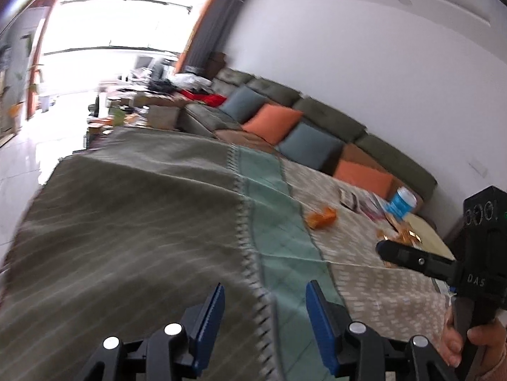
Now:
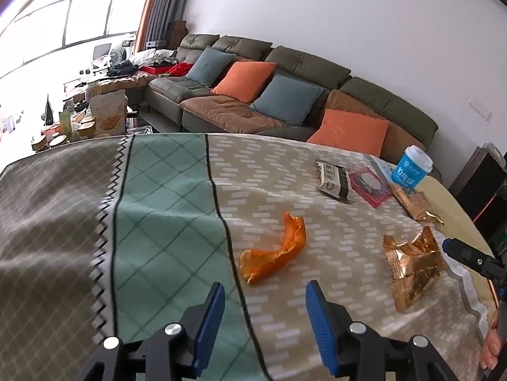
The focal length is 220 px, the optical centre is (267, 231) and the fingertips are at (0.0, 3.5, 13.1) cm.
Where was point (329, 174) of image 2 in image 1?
[347, 196]
